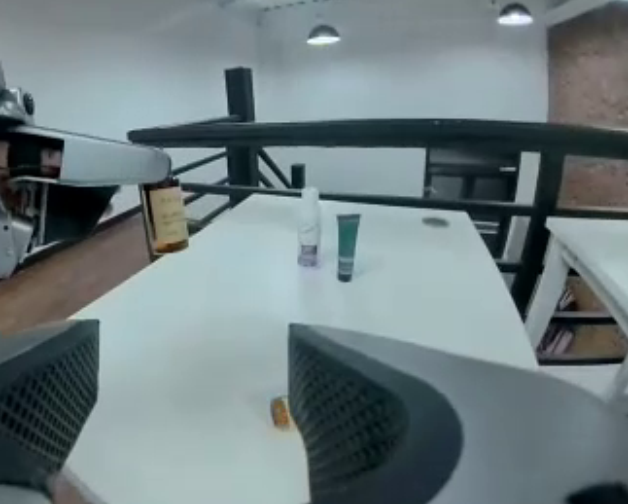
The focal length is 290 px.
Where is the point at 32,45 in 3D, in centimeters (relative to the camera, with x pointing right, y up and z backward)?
(-194.8, 146.0, -109.0)

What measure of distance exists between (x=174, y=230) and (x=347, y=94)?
5890 millimetres

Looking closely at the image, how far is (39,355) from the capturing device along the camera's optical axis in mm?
53

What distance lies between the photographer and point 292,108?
5.503 metres

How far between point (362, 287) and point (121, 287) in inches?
15.84

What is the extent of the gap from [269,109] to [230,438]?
6.094 m

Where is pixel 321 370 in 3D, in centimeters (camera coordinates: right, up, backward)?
(0.3, -3.4, -8.8)

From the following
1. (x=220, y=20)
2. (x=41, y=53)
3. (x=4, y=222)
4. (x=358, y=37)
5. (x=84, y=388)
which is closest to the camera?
(x=84, y=388)

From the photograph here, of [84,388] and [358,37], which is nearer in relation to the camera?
[84,388]

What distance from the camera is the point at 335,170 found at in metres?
5.836

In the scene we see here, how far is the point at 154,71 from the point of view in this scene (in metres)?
2.388

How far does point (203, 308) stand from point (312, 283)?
18.1 cm

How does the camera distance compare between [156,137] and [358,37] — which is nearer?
[156,137]

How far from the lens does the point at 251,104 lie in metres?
1.909

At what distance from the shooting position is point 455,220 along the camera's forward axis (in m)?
0.750

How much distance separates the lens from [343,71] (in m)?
5.073

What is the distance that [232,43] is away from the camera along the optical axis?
3768 mm

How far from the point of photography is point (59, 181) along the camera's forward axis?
12.1 cm

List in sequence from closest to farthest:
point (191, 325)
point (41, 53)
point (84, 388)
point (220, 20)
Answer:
point (84, 388)
point (191, 325)
point (41, 53)
point (220, 20)

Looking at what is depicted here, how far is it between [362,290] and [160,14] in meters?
3.539

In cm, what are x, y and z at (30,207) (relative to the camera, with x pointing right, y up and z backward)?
(-18.5, 2.0, -13.3)

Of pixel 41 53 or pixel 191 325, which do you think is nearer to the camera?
pixel 191 325

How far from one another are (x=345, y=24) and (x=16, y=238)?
6231 mm
